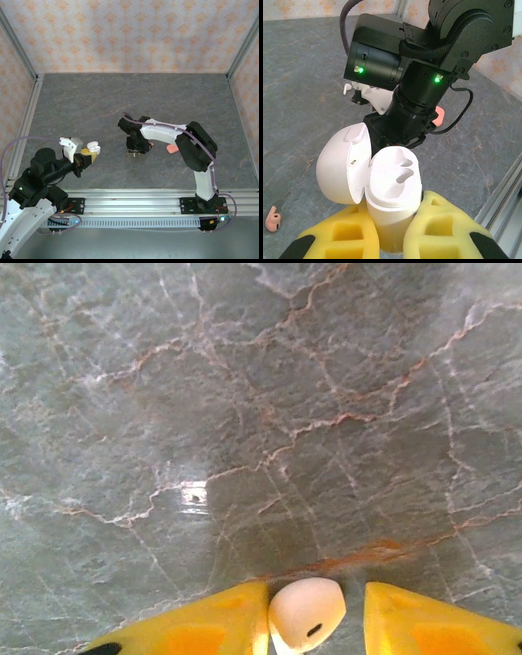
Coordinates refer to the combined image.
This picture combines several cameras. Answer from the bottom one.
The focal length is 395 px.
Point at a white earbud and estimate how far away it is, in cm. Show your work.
Pixel: (306, 609)
Edge pixels: (270, 606), (325, 640)
Apparent size = sqrt((325 - 270)**2 + (640 - 606)**2) = 65 px
Real size ~ 1.5 cm
Distance = focal length * real size / apparent size = 395 * 1.5 / 65 = 9.1 cm
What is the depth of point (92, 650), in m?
0.062
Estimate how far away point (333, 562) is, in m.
0.088
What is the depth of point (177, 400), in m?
0.075
